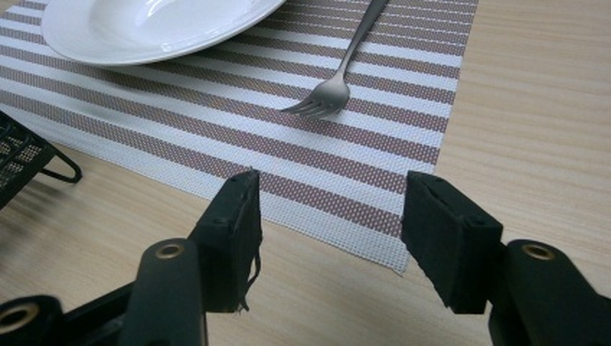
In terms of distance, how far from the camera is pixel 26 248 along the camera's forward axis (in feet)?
0.553

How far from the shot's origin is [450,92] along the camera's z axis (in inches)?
7.47

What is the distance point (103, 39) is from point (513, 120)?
28.3 centimetres

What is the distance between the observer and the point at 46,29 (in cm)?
22.5

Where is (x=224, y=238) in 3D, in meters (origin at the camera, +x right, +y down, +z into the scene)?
(-0.018, 0.015, 0.069)

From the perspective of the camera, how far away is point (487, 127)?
6.81 inches

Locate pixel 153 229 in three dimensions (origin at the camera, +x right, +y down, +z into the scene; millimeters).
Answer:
(-80, 30, 164)

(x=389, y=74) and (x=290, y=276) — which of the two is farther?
(x=389, y=74)

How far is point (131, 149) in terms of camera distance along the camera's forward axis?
0.649 feet

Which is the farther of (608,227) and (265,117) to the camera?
(265,117)

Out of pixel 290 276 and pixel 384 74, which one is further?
pixel 384 74

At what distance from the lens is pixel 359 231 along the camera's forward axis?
150mm

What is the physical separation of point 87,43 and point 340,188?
0.206 m

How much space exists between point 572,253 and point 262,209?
0.140 m

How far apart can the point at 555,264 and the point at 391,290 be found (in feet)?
0.265

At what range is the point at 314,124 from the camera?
190mm

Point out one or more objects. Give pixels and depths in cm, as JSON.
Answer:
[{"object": "fork", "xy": [335, 80], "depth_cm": 20.5}]

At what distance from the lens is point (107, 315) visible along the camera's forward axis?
6.2 cm
